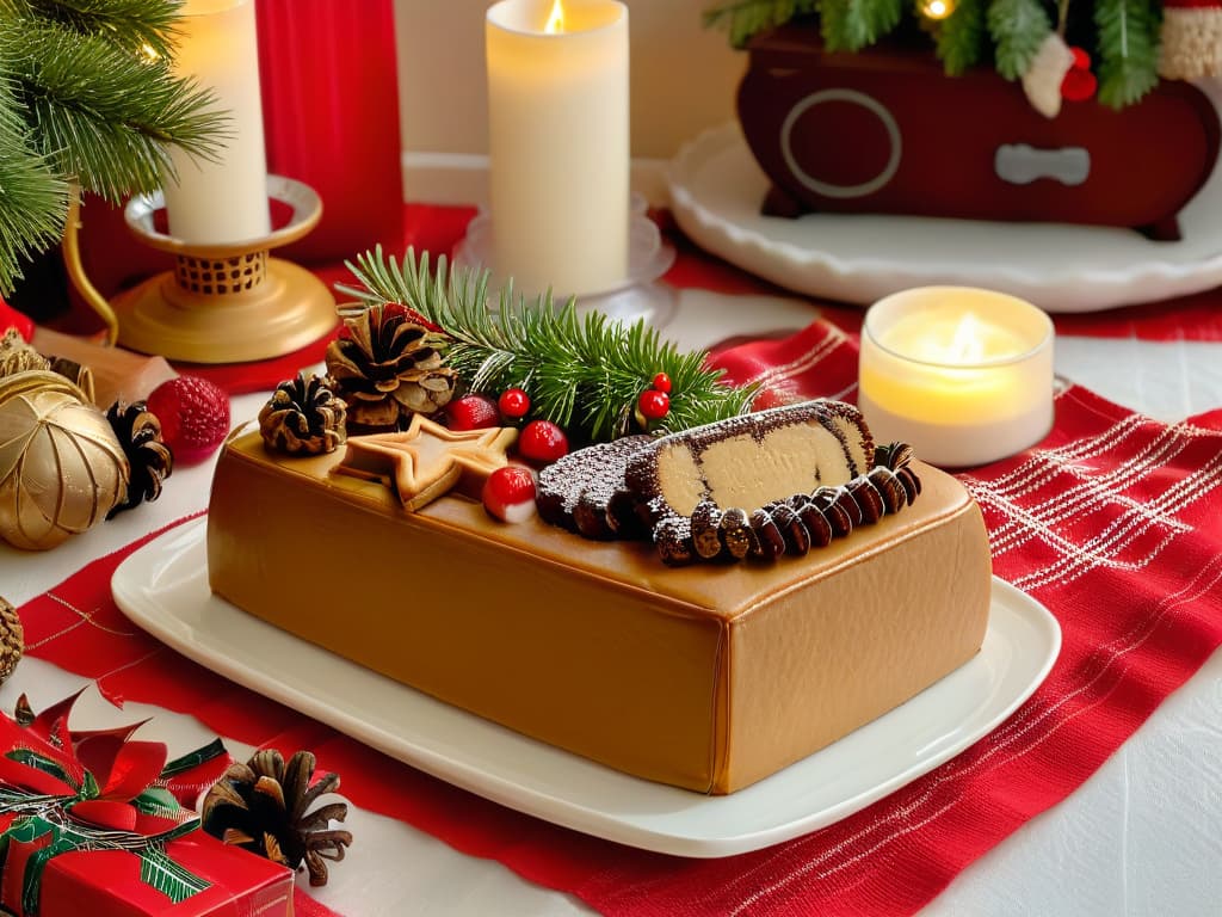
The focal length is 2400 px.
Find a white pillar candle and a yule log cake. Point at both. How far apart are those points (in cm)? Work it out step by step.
White pillar candle: pixel (956, 374), depth ≈ 100.0 cm
Yule log cake: pixel (617, 602), depth ≈ 78.1 cm
Offset in the image plane ≈ 16.4 cm
Depth offset = 100.0 − 78.1 = 21.9 cm
Straight-line distance = √(offset in the image plane² + depth offset²) = √(16.4² + 21.9²) = 27.4 cm
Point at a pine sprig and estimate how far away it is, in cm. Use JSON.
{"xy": [549, 350], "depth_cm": 89.0}
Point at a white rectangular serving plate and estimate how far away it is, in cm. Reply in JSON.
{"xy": [566, 774], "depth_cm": 79.7}
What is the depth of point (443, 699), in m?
0.832
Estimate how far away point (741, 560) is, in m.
0.787
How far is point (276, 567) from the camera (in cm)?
86.5
